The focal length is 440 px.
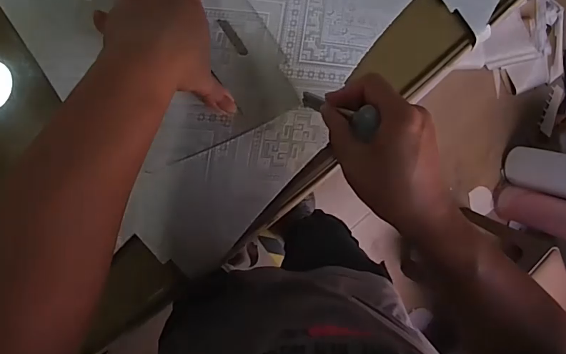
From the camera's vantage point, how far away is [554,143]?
59.75 inches

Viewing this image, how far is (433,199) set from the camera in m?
0.32

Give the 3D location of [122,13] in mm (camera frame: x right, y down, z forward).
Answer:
(-125, -128, 311)

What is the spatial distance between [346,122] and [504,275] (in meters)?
0.18

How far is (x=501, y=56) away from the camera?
1.45 metres

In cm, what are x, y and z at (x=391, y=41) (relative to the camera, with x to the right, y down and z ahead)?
(11.7, -14.2, 44.0)

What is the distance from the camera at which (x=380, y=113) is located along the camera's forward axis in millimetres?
319

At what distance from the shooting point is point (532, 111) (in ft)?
5.12

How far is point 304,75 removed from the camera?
420 millimetres

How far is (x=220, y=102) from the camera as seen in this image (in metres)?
0.39

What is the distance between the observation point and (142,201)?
0.40 m

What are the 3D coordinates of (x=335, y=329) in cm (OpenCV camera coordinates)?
(4.6, 12.9, 35.4)

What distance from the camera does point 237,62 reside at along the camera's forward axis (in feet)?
1.33
